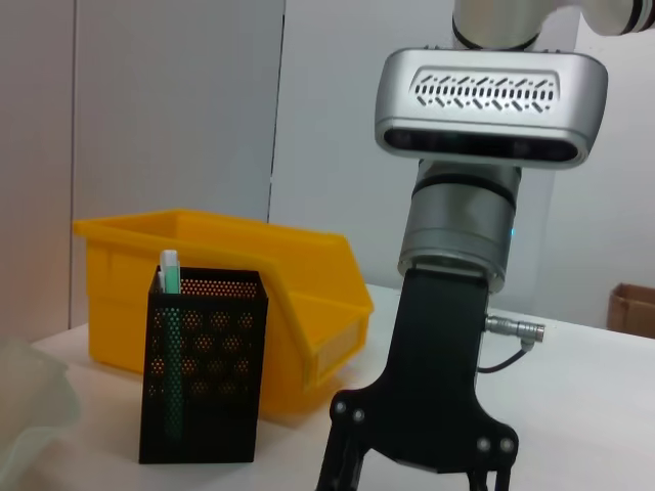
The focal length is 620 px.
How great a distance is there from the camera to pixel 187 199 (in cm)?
75.4

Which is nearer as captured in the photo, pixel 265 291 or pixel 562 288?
pixel 265 291

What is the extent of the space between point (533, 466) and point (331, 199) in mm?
561

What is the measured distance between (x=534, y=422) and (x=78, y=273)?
431 mm

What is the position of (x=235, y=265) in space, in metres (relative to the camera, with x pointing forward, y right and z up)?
(0.445, -0.061, -0.012)

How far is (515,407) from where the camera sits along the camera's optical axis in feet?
1.720

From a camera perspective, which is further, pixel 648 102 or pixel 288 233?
pixel 648 102

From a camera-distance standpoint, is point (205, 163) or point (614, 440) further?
point (205, 163)

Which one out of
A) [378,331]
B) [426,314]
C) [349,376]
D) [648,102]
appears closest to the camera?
[426,314]

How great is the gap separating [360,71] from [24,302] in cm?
55.0

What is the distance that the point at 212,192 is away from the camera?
80.5 centimetres

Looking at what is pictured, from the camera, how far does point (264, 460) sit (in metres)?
0.404

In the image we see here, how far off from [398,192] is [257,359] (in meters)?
0.547

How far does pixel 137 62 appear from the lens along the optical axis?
63.4 centimetres

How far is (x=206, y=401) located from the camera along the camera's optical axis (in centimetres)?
38.8

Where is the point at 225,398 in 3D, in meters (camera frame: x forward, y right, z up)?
(0.390, -0.059, -0.093)

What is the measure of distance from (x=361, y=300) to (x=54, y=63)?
0.333 metres

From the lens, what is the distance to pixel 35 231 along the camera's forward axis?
545mm

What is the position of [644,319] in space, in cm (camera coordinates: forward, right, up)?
(234.7, 120.5, -26.5)

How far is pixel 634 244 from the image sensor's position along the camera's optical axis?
250.3 cm

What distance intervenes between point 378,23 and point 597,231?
1981mm

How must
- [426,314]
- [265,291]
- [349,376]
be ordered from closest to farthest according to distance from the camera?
1. [426,314]
2. [265,291]
3. [349,376]

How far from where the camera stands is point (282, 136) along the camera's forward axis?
36.97 inches
